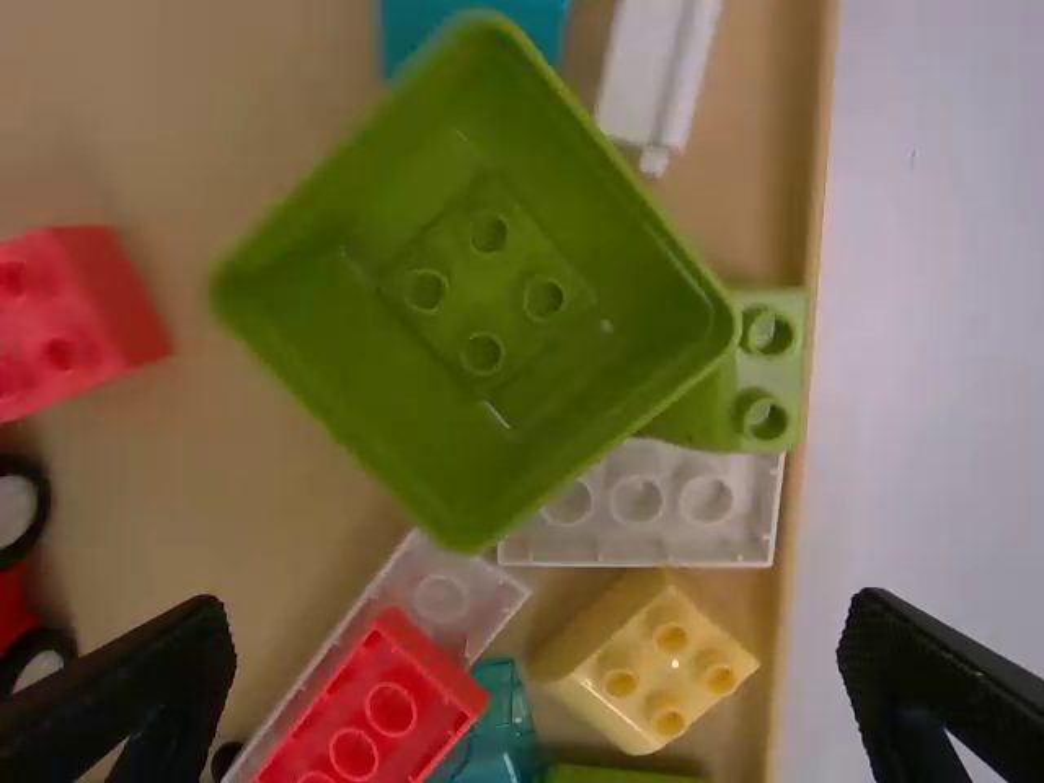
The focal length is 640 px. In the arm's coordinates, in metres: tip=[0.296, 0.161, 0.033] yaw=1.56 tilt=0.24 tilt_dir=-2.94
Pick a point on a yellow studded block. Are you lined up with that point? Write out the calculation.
Yellow studded block: pixel (640, 664)
Spot straight below the gripper: (549, 505)
Gap right in the picture ≈ 0.020 m
Gap up in the picture ≈ -0.037 m
Picture right, in the arm's axes = (cos(yaw), sin(yaw)) = (cos(1.56), sin(1.56)) = (0.011, 1.000)
Picture up, in the arm's axes = (-sin(yaw), cos(yaw)) = (-1.000, 0.011)
Move = gap right · picture right + gap up · picture up = 0.020 · (0.011, 1.000) + (-0.037) · (-1.000, 0.011) = (0.037, 0.020) m
Goal = tip + move = (0.296, 0.161) + (0.037, 0.020) = (0.333, 0.181) m
Distance to move = √(0.037² + 0.020²) = 0.042 m
Lined up (within 0.02 m)? 0.042 ≥ 0.02, so no
